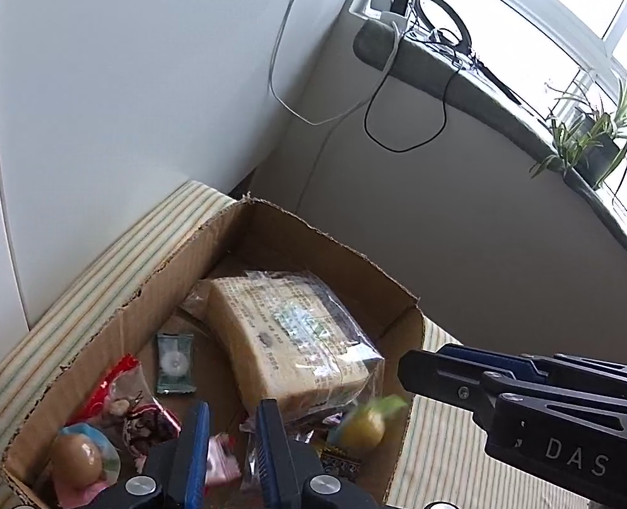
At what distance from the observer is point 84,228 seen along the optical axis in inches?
9.14

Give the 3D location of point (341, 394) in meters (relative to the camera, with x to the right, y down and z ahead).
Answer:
(0.018, 0.079, 0.213)

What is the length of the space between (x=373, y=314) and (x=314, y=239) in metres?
0.077

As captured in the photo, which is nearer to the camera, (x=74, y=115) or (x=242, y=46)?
(x=74, y=115)

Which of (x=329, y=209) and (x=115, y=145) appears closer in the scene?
(x=115, y=145)

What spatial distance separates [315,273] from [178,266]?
0.117m

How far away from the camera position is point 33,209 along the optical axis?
0.546 ft

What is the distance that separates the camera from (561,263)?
0.675 metres

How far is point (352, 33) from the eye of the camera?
585 millimetres

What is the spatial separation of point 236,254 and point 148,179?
0.314 ft

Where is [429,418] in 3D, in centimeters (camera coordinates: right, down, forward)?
(10.5, 13.5, 30.5)

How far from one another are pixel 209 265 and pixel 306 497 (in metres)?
0.235

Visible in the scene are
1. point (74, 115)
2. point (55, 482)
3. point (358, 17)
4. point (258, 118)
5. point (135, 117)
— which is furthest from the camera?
point (358, 17)

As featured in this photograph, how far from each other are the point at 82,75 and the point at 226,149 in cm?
30.2

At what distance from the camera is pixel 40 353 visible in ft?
0.638

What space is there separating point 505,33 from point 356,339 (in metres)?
1.348

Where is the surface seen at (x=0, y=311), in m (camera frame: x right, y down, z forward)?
(-0.170, 0.026, 0.162)

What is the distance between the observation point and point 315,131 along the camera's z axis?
696 millimetres

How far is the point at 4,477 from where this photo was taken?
0.320 ft

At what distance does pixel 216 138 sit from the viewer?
400 millimetres

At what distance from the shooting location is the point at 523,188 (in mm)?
634

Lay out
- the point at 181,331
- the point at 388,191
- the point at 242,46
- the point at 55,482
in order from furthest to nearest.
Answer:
the point at 388,191, the point at 242,46, the point at 181,331, the point at 55,482

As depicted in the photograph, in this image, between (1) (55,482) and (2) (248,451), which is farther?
(2) (248,451)
